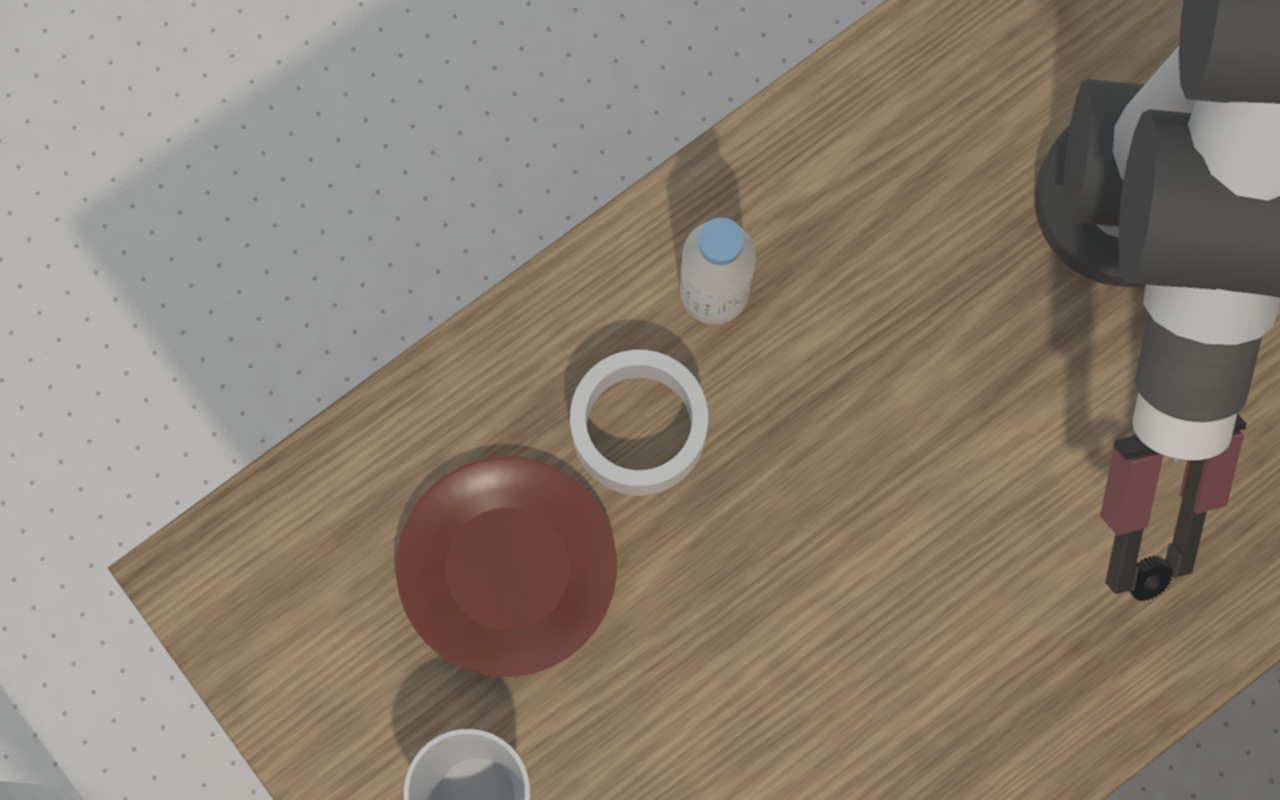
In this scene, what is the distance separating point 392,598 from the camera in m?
1.715

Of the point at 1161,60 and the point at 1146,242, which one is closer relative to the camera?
the point at 1146,242

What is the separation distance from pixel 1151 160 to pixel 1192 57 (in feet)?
0.221

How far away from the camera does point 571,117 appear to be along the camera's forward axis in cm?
260.7

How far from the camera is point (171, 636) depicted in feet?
5.611

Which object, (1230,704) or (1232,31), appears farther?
(1230,704)

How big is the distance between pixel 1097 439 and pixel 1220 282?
15.94 inches

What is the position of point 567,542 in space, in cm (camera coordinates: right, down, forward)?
(-5.2, 10.2, 171.7)

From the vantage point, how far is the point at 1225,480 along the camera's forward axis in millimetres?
1489

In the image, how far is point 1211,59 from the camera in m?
1.244

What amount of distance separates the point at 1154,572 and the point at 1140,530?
0.047 m

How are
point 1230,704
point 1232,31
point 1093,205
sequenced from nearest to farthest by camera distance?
point 1232,31 → point 1093,205 → point 1230,704

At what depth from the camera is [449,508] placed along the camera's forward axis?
171.5cm

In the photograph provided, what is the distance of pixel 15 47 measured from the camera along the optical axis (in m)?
2.622

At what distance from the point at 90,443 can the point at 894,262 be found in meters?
1.109

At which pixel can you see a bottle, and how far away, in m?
[717,271], 1.628 m

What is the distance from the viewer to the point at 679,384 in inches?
66.90

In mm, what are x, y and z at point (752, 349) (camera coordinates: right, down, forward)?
(82, -37, 1748)

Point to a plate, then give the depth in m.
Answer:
(506, 566), 1.715 m
